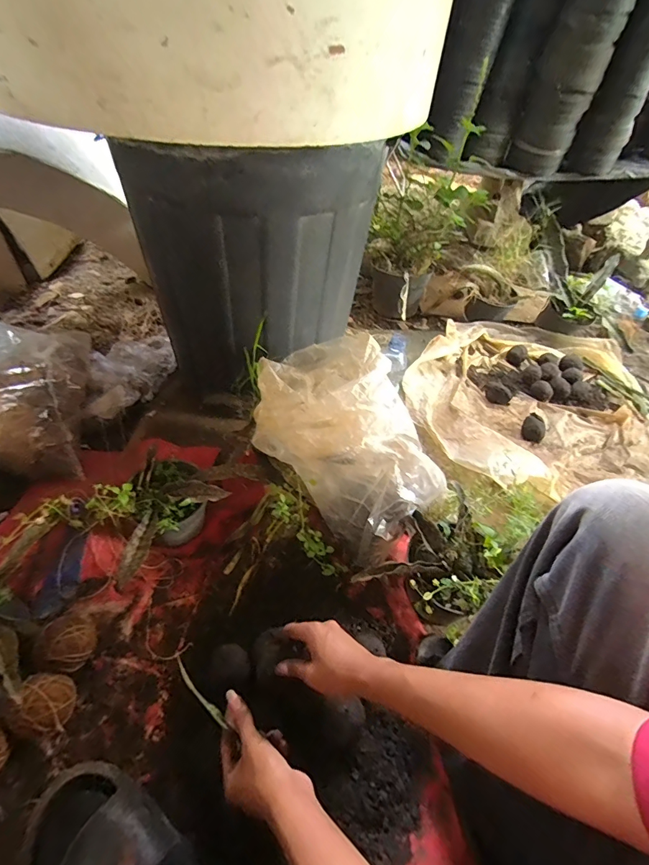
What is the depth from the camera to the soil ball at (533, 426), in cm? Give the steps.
Edges: (533, 413), (533, 443)
Real size parallel to the image plane ≈ 7.3 cm
Size in pixels = 443 − 413 = 30 px
Focal length ≈ 410 px
Depth = focal length × real size / size in pixels = 410 × 7.3 / 30 = 99.8 cm
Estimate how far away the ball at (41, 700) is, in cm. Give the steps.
Edges: (7, 710), (73, 710)
Real size parallel to the image plane ≈ 8.4 cm
Size in pixels = 73 − 7 = 66 px
Depth = focal length × real size / size in pixels = 410 × 8.4 / 66 = 52.2 cm
